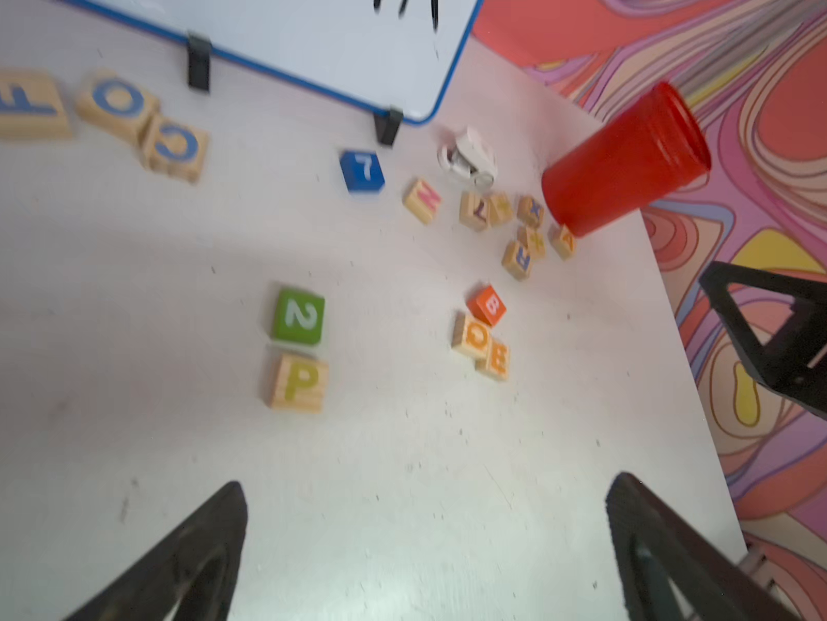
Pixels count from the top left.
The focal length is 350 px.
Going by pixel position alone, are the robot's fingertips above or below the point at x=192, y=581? above
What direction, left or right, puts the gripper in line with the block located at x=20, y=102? left
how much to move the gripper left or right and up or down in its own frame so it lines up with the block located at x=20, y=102 20.2cm left, 9.5cm up
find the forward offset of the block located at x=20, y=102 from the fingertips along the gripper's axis about 14.1cm
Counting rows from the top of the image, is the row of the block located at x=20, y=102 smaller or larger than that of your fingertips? smaller
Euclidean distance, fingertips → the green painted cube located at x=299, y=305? about 16.0cm
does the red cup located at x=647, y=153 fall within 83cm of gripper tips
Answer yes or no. yes
